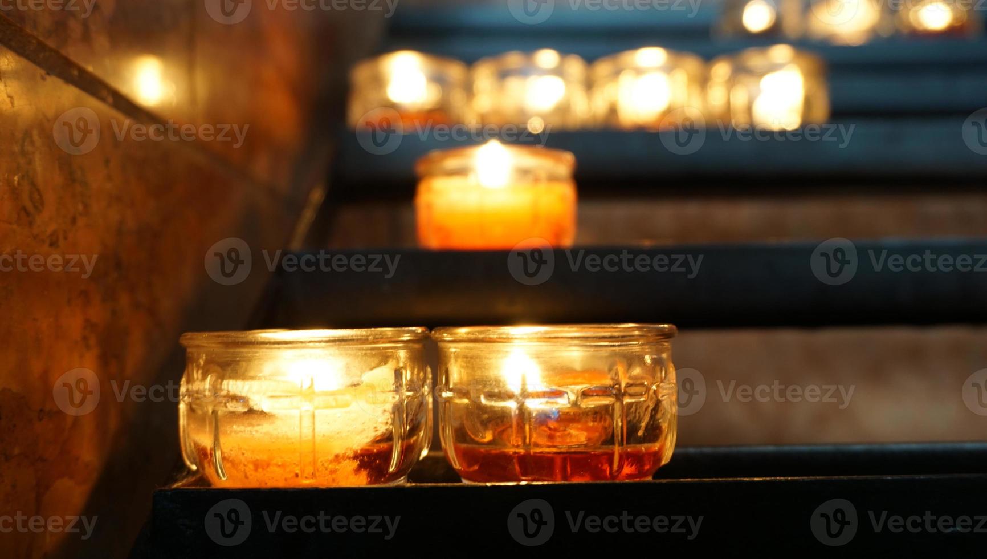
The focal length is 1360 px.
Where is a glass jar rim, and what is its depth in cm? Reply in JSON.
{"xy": [301, 337], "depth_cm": 37.6}
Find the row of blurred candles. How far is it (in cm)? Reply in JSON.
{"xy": [593, 88], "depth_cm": 70.7}
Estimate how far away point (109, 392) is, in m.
0.40
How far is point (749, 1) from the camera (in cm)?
89.7
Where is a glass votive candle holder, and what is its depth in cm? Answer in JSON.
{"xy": [305, 407], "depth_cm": 37.4}
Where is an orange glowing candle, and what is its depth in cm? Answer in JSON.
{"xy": [496, 198], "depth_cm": 51.4}
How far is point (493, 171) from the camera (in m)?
0.51
